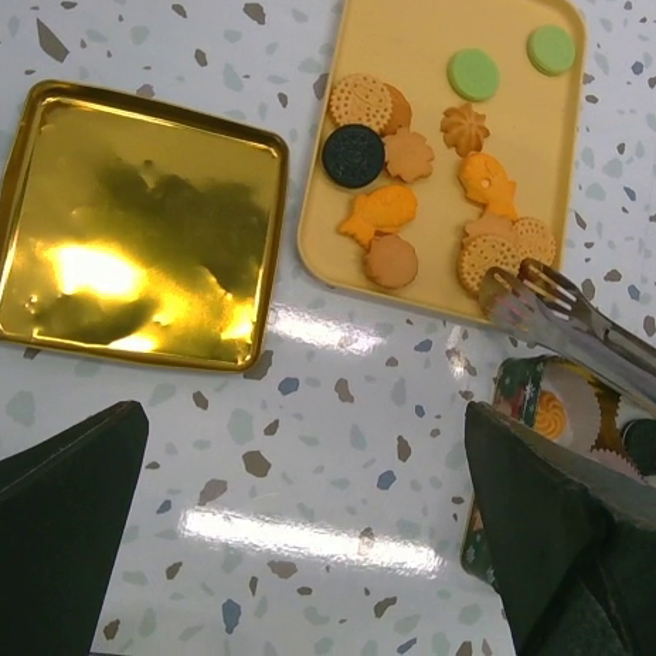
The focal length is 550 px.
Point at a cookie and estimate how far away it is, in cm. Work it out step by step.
Pixel: (410, 155)
Edge pixels: (408, 129), (411, 183)
Apparent span = sqrt((411 - 408)^2 + (183 - 129)^2) = 54 px
Actual span ≈ 4.2 cm
Distance = focal length * actual span / apparent span = 550 * 4.2 / 54 = 42.8 cm
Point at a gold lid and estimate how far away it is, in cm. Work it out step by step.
Pixel: (133, 224)
Edge pixels: (114, 357), (160, 102)
Apparent span = sqrt((160 - 114)^2 + (357 - 102)^2) = 259 px
Actual span ≈ 17.7 cm
Distance = focal length * actual span / apparent span = 550 * 17.7 / 259 = 37.6 cm
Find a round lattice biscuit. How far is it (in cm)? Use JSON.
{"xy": [505, 254], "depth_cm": 43.5}
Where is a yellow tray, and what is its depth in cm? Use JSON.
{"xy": [438, 19], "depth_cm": 46.0}
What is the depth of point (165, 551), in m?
0.355
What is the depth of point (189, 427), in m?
0.368
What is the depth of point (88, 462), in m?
0.112
